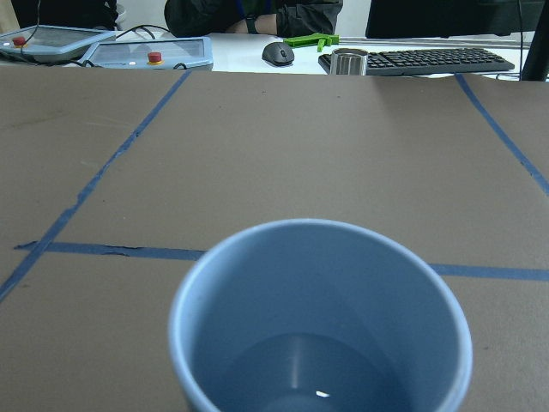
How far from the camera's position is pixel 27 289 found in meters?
0.252

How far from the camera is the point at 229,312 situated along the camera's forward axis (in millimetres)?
138

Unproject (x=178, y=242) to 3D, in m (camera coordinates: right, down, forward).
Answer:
(-0.071, 0.028, 0.290)

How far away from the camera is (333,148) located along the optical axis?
41.1 centimetres

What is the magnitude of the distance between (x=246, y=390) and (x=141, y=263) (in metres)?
0.138

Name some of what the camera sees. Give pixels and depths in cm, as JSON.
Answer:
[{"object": "keyboard", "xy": [412, 57], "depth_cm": 94.9}, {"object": "light blue cup", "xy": [322, 326], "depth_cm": 15.8}]

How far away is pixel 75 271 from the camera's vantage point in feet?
0.873

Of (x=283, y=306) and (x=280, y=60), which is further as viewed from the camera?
(x=280, y=60)

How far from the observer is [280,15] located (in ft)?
3.803

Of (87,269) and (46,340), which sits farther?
(87,269)

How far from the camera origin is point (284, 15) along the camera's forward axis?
3.782ft

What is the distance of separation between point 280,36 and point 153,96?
0.760 metres

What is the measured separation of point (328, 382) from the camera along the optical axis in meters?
0.169

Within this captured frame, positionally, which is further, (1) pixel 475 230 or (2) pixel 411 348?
(1) pixel 475 230

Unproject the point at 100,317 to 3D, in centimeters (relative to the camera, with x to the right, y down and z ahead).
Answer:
(-10.4, 6.7, 23.5)

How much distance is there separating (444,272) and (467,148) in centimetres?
19.6

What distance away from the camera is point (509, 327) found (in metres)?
0.231

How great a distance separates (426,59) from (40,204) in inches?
35.34
